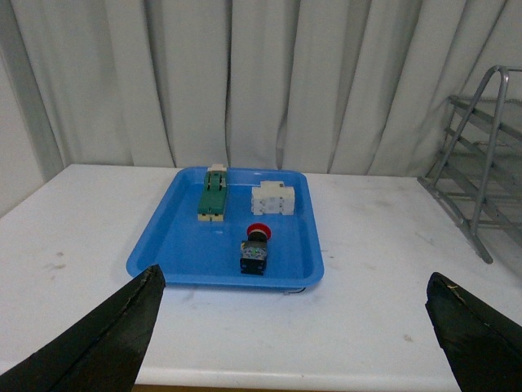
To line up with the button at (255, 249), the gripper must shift left.
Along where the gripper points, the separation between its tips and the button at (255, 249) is 285 millimetres.
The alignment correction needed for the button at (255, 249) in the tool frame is 16 millimetres left and 218 millimetres down.
